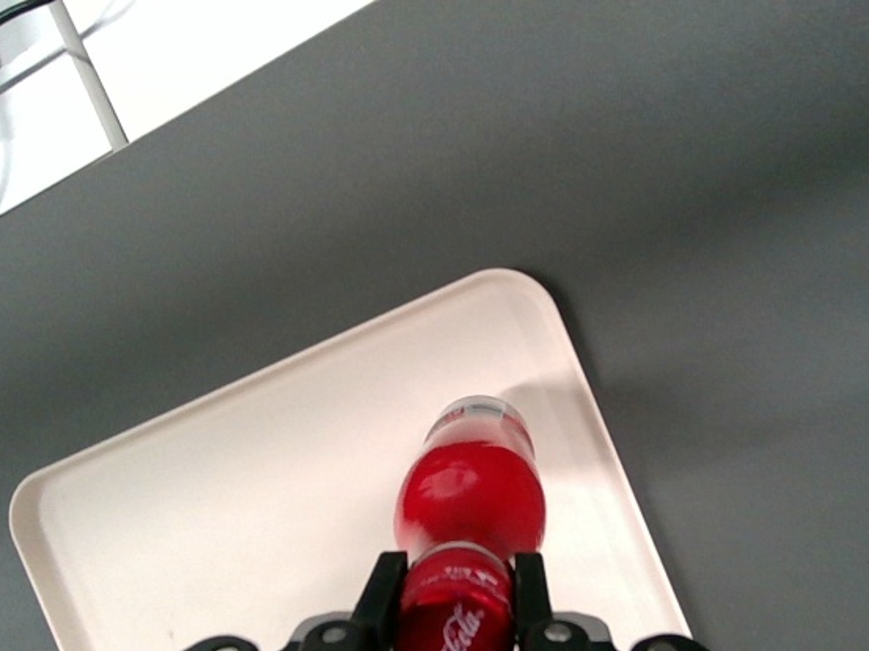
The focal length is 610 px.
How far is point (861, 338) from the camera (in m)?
0.318
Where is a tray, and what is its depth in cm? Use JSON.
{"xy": [234, 514], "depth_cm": 36.9}
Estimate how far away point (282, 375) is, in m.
0.359
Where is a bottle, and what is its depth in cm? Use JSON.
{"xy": [472, 510], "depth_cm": 16.3}
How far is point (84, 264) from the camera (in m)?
0.372
